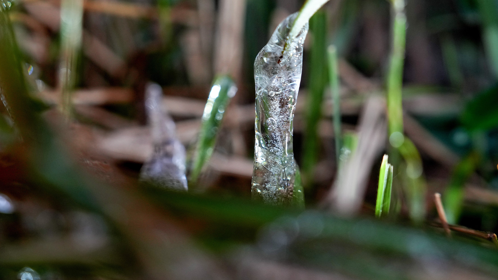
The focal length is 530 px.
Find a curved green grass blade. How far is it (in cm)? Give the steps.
Pixel: (212, 121)
Opposite edges: (193, 181), (227, 75)
Apparent size = √((227 − 193)² + (181 − 75)²) = 111 px
True size ≈ 3.3 cm
Distance from the camera = focal length × true size ÷ apparent size = 530 × 3.3 ÷ 111 = 15.8 cm
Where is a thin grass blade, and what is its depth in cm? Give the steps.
Pixel: (315, 92)
Opposite edges: (308, 182), (320, 10)
Apparent size = √((320 − 308)² + (182 − 10)²) = 172 px
True size ≈ 5.9 cm
Distance from the camera = focal length × true size ÷ apparent size = 530 × 5.9 ÷ 172 = 18.2 cm
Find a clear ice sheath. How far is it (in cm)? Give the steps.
Pixel: (277, 117)
Opposite edges: (273, 204), (286, 18)
Apparent size = √((286 − 273)² + (204 − 18)²) = 186 px
True size ≈ 4.6 cm
Distance from the camera = focal length × true size ÷ apparent size = 530 × 4.6 ÷ 186 = 13.1 cm
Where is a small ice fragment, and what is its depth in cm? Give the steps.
Pixel: (162, 146)
Opposite edges: (153, 83), (169, 187)
Apparent size = √((169 − 153)² + (187 − 83)²) = 105 px
True size ≈ 3.3 cm
Distance from the camera = focal length × true size ÷ apparent size = 530 × 3.3 ÷ 105 = 16.7 cm
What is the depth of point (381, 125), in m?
0.23
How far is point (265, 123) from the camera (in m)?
0.13
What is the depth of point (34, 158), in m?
0.09
